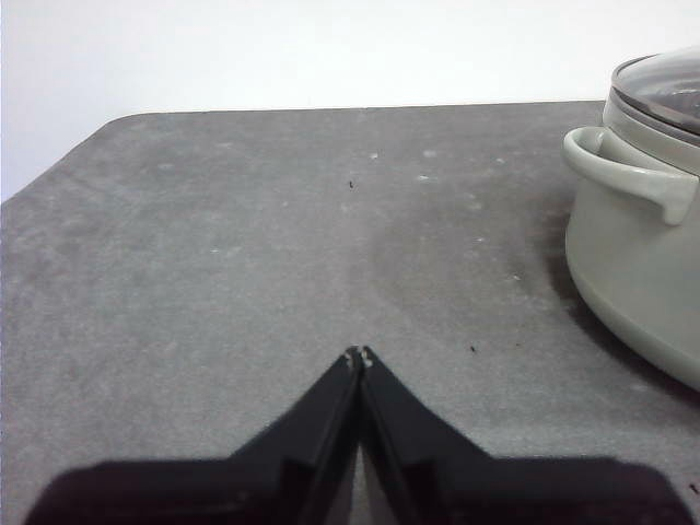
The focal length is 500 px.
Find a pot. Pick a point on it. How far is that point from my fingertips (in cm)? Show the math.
Where the fingertips would meet: at (357, 363), depth ≈ 13.3 cm
Pot: at (632, 232), depth ≈ 25.3 cm
Ahead = object depth − fingertip depth = 25.3 − 13.3 = 12.0 cm
Right of the fingertips ≈ 13.9 cm
Down from the fingertips ≈ -4.2 cm
Distance = √(ahead² + right² + down²) = √(12.0² + 13.9² + (-4.2)²) = 18.8 cm
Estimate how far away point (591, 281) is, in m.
0.29
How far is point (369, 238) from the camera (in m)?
0.42
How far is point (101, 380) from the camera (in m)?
0.29
